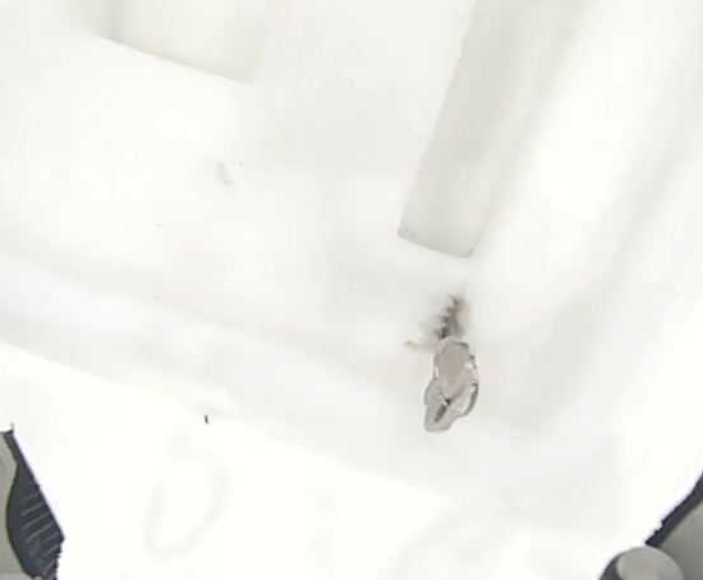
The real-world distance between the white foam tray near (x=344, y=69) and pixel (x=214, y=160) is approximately 4.3 cm.
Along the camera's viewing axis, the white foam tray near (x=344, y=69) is 17.0 cm out.
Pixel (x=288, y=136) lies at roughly 17.4 cm from the camera.
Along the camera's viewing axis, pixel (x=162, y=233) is 17.9 cm out.
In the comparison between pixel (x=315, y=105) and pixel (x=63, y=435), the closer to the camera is pixel (x=315, y=105).
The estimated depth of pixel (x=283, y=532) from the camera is 23.0 cm.
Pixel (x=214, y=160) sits 17.6 cm from the camera.
